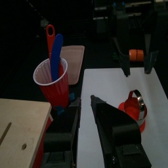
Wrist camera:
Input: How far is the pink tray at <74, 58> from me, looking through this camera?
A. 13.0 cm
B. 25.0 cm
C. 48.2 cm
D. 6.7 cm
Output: C
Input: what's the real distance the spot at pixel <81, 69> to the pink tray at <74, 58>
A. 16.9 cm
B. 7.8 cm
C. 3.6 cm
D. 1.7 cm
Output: B
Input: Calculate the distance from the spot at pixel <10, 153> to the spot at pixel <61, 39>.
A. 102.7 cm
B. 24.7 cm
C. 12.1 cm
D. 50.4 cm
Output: B
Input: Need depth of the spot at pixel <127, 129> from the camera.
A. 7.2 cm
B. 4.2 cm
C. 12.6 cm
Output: A
